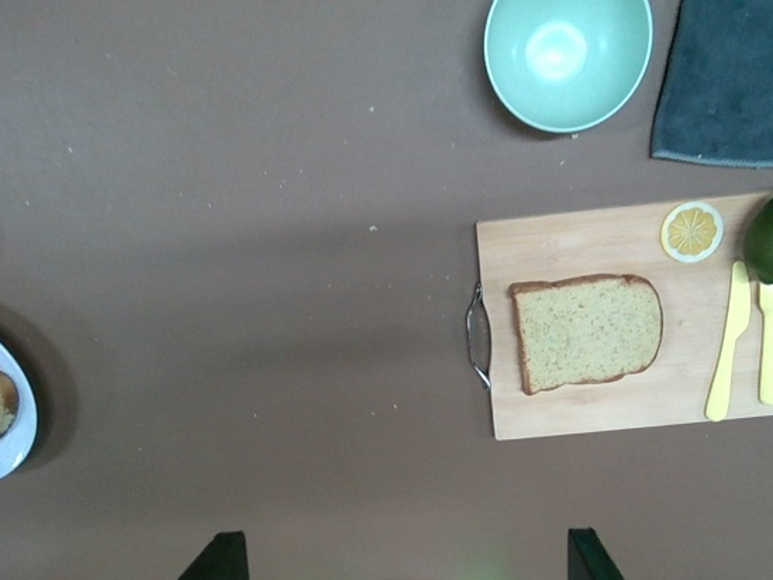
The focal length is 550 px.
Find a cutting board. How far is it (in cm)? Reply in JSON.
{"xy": [552, 247], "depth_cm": 53.2}
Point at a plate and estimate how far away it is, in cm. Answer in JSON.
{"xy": [27, 414], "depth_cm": 56.4}
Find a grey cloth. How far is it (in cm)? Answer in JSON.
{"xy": [741, 52], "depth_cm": 47.3}
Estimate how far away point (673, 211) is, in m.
0.517
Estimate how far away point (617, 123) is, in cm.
50.0
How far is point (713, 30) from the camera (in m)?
0.467
